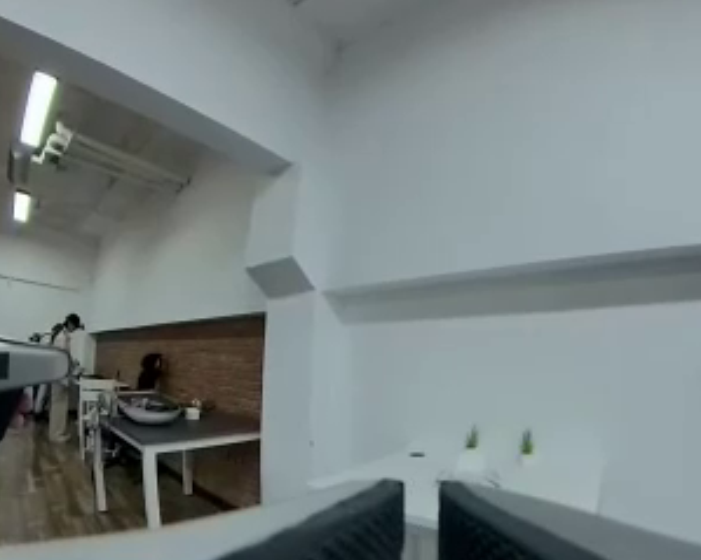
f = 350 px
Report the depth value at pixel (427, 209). Approx. 1.47 m.
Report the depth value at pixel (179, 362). Approx. 3.10 m.
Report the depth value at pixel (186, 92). Approx. 1.48 m.
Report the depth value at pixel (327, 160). Approx. 1.96 m.
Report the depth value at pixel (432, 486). Approx. 0.95 m.
